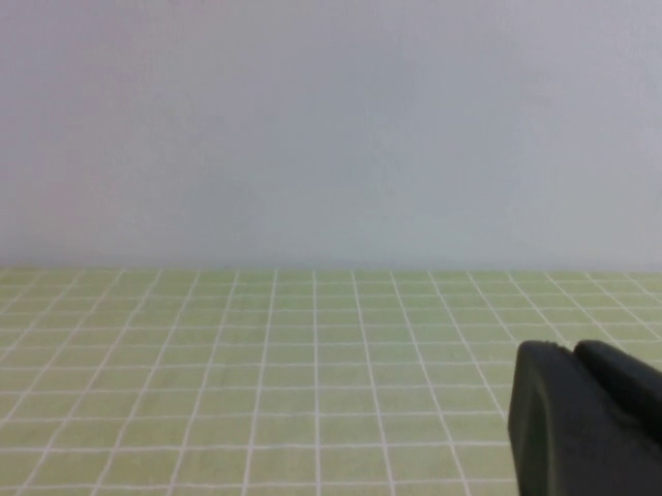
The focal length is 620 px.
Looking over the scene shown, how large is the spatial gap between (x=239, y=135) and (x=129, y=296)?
0.20 meters

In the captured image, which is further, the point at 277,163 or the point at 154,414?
the point at 277,163

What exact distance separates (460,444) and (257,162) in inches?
14.54

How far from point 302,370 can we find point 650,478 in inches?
17.66

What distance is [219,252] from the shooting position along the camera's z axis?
0.70 metres

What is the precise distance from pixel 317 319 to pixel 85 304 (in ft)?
0.76

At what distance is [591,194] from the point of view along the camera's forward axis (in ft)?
2.25

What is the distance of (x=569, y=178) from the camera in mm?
679

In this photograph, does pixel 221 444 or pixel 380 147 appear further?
pixel 380 147

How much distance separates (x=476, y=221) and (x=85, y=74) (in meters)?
0.44

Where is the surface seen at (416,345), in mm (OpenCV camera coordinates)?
(79, 79, 554)

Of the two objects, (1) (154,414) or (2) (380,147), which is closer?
(1) (154,414)

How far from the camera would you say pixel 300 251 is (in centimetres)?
70.7

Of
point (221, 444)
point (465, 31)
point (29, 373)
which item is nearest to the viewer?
point (221, 444)

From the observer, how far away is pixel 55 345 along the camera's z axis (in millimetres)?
541

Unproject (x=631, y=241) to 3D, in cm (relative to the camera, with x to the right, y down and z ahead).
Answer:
(34.2, -1.7, 70.7)

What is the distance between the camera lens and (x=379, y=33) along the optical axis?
62.1cm

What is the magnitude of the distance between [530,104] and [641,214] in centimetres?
18.3

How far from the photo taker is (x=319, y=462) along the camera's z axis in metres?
0.40

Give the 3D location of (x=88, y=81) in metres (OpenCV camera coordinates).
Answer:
(-0.237, -0.175, 0.627)

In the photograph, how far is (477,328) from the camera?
0.59 m

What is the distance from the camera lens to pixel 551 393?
0.297 feet

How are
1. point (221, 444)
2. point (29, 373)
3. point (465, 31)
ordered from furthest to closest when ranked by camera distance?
point (465, 31) → point (29, 373) → point (221, 444)
